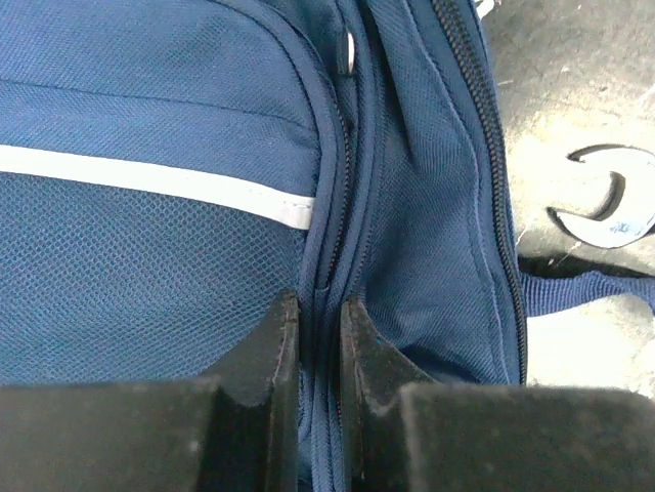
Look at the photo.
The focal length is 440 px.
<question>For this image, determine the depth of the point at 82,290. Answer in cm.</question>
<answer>15.3 centimeters.</answer>
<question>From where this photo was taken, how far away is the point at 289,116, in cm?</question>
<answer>13.9 centimeters.</answer>
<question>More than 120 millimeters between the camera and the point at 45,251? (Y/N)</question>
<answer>Y.</answer>
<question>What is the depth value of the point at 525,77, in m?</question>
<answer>0.144 meters.</answer>
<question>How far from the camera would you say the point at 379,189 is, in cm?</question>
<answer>14.0 centimeters.</answer>
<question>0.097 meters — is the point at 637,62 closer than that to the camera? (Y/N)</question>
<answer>N.</answer>
